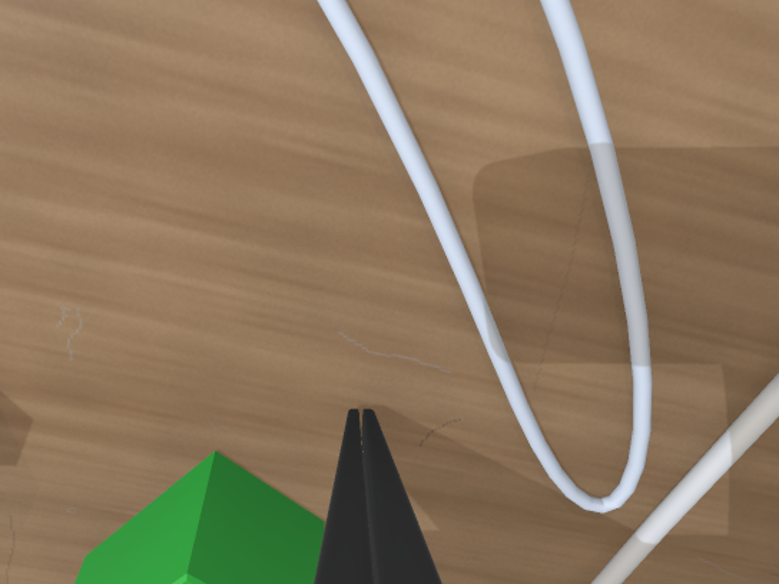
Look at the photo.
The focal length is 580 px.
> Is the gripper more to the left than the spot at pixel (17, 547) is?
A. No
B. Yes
A
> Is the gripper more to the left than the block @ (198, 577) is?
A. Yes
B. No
B
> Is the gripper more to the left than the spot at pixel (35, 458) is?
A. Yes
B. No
B
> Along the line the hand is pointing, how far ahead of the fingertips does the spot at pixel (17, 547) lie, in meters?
0.007 m.
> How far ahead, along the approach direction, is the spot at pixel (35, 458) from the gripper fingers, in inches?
0.2 in.
